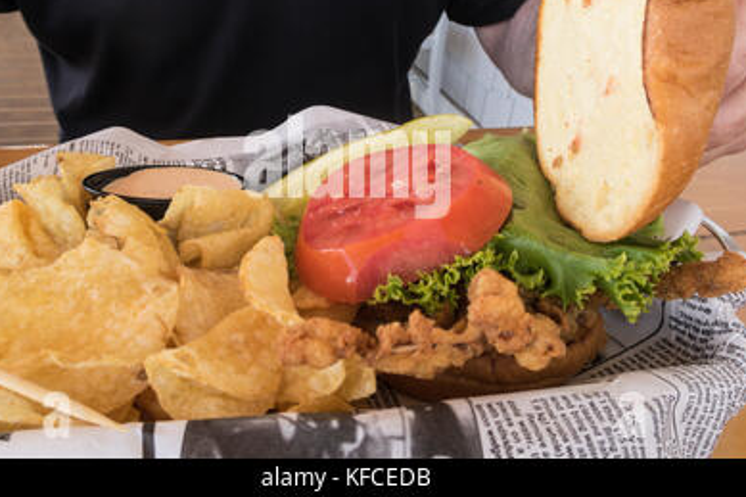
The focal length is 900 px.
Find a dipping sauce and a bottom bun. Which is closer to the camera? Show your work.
Dipping sauce: pixel (169, 181), depth: about 41.4 cm
Bottom bun: pixel (503, 373), depth: about 32.8 cm
Comparison: 32.8 < 41.4
Closer: bottom bun
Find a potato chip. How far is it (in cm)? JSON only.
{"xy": [79, 323], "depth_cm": 32.3}
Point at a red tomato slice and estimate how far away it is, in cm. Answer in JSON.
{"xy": [397, 219], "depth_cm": 33.2}
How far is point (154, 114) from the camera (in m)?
0.56
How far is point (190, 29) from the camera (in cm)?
51.7
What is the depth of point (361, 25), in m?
0.55
